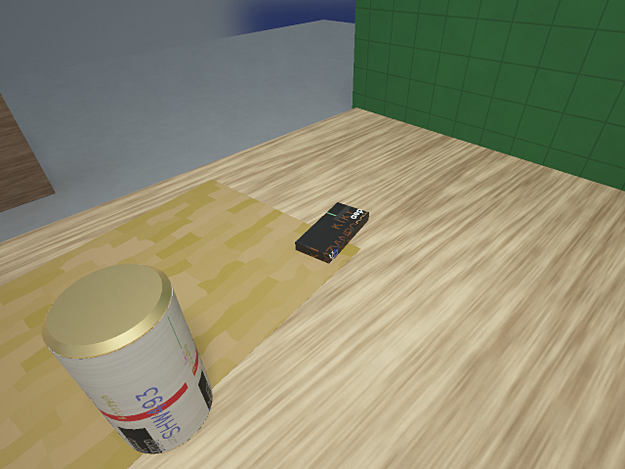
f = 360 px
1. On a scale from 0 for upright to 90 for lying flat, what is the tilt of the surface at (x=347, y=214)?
90°.
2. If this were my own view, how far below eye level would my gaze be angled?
38°.
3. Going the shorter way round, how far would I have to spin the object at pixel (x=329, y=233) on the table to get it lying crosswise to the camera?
57°.
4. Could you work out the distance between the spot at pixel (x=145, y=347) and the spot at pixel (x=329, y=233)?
25.6 centimetres.
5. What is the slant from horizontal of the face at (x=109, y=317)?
0°.
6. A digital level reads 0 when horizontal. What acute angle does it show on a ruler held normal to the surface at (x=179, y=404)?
0°.
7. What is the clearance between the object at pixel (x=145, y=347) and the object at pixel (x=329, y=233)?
16.5 centimetres.
